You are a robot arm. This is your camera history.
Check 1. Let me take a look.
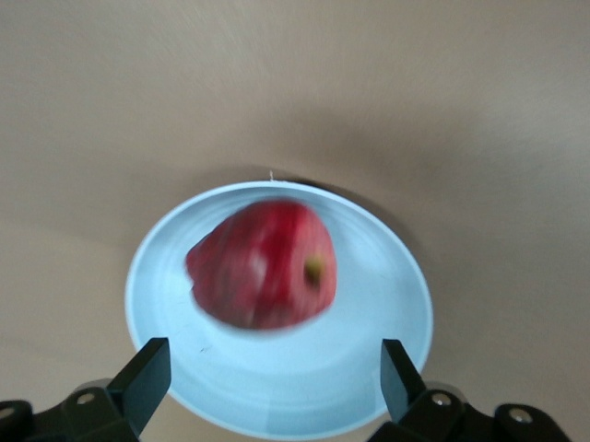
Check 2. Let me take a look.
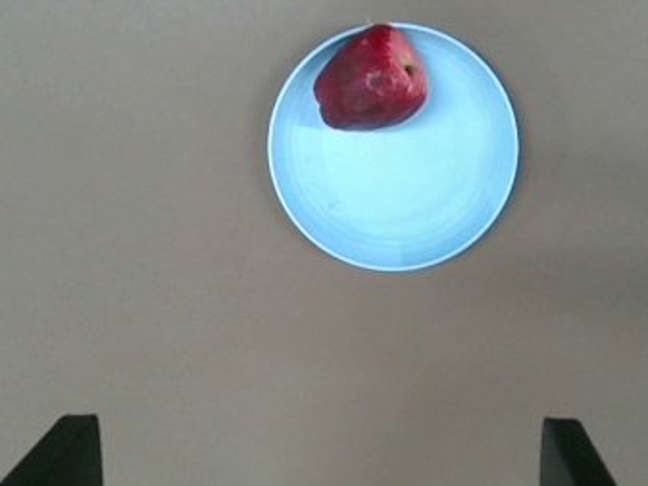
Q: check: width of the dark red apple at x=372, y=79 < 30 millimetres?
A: no
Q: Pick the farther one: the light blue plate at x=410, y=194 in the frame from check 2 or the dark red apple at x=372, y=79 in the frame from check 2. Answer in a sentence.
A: It would be the light blue plate.
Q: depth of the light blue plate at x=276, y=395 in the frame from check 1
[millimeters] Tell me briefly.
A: Maybe 273 millimetres.
